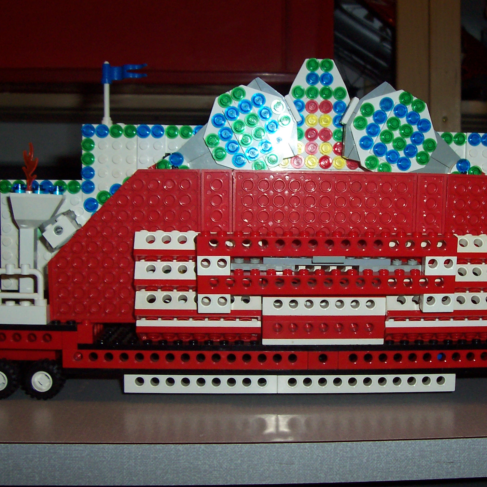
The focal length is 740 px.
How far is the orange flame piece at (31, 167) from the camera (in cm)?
40.3
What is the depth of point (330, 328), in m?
0.384
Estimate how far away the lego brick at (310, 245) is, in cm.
36.5
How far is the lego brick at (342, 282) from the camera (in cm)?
37.0
